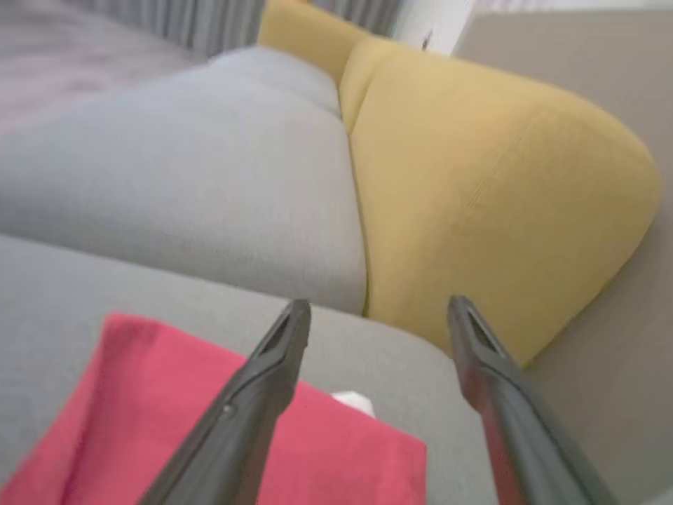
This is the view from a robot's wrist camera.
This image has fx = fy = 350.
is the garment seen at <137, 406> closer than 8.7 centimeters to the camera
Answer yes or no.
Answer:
No.
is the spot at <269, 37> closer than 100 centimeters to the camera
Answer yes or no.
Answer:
No.
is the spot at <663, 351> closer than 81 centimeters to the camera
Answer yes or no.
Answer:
Yes.
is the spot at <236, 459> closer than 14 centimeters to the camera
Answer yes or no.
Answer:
Yes.
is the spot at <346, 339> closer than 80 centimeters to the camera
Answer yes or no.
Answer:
Yes.
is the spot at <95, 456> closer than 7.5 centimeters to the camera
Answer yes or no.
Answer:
No.
